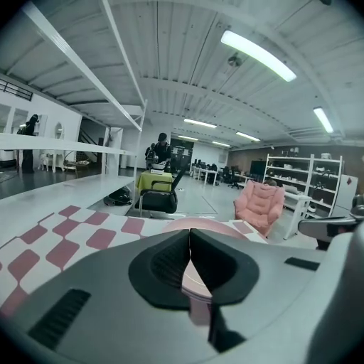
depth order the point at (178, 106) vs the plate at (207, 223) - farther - the point at (178, 106)
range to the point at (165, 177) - 214 centimetres
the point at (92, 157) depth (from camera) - 382 centimetres
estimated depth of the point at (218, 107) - 286 centimetres
